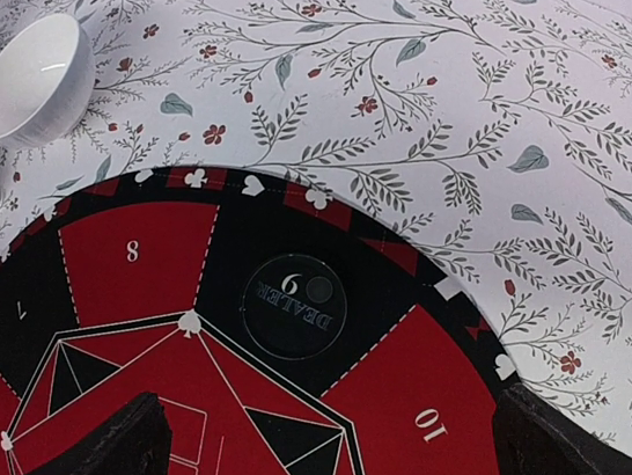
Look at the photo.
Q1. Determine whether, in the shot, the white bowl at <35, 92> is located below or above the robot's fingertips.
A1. The white bowl at <35, 92> appears above the robot's fingertips in the shot.

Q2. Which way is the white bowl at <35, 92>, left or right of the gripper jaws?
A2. In this image, the white bowl at <35, 92> sits on the gripper's left.

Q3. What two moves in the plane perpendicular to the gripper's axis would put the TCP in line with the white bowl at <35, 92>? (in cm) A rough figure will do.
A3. The sideways and vertical offset from the gripper's axis to the white bowl at <35, 92> is 25 centimeters to the left and 7 centimeters up.

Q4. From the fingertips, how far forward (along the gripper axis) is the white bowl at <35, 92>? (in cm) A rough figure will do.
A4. In the pointing direction, the distance still to close between the jaws and the white bowl at <35, 92> is 22 centimeters.

